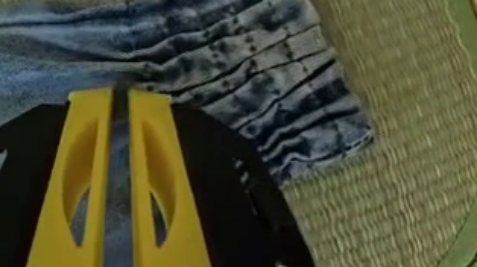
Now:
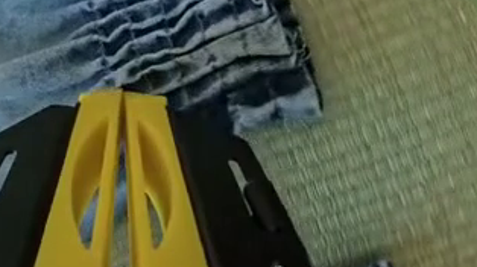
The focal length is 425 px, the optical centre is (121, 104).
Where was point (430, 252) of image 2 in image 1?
out of view
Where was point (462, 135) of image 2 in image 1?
out of view
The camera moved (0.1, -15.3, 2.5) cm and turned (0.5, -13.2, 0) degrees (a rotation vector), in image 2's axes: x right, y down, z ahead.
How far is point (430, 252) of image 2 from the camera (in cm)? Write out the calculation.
In image 1: out of view, so can't triangulate
Estimated depth ~ 12.5 cm
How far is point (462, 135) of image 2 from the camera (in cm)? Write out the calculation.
In image 1: out of view, so can't triangulate
Estimated depth ~ 12.4 cm
